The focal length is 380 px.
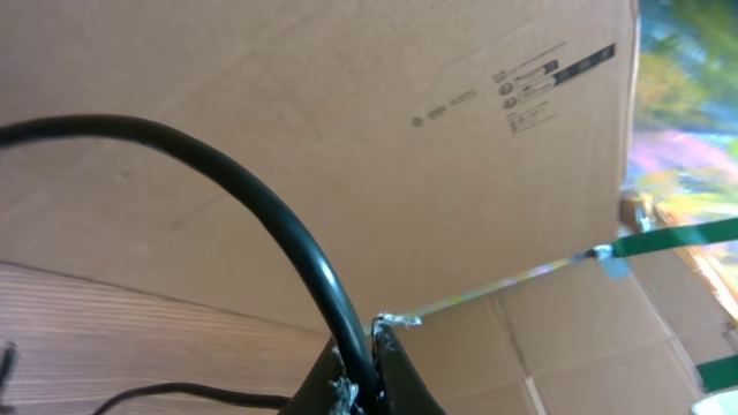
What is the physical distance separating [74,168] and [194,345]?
0.392 meters

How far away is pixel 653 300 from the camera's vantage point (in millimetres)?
784

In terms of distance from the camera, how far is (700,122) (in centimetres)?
85.4

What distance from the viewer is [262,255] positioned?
604 mm

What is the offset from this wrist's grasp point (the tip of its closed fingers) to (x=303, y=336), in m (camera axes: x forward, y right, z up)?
(0.841, -0.165, -0.286)

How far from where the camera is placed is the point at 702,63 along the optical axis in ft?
2.780

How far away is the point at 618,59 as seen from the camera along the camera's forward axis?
397 mm

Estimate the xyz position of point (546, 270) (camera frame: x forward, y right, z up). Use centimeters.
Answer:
(93.1, 43.9, -15.4)

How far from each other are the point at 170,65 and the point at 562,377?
3.064ft

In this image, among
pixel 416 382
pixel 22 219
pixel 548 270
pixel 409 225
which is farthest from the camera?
pixel 548 270

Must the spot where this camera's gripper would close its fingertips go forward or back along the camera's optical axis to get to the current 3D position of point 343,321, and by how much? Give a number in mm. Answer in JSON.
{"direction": "back", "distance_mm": 20}

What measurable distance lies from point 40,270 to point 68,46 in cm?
36.8

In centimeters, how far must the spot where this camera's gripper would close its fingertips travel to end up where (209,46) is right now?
29.2

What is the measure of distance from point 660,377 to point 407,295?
1.740ft

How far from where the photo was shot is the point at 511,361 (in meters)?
0.896

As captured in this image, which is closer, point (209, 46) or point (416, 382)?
point (416, 382)

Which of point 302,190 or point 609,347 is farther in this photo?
point 609,347

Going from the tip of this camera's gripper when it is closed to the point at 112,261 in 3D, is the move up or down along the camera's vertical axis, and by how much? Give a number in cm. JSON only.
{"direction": "down", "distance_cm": 4.0}

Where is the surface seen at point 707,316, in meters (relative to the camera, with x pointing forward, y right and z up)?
(0.730, 0.664, -0.213)

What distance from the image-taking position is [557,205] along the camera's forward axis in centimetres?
65.8

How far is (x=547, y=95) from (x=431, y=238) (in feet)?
1.054

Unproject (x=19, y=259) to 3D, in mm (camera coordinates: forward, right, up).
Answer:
(468, -443, -65)

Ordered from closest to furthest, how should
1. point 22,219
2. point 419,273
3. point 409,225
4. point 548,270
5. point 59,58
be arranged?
point 59,58
point 22,219
point 409,225
point 419,273
point 548,270

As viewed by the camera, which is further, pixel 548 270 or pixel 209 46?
pixel 548 270

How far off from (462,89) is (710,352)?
2.472 ft

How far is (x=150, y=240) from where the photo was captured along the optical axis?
50.1 centimetres

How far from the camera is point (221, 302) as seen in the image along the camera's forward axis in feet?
2.344
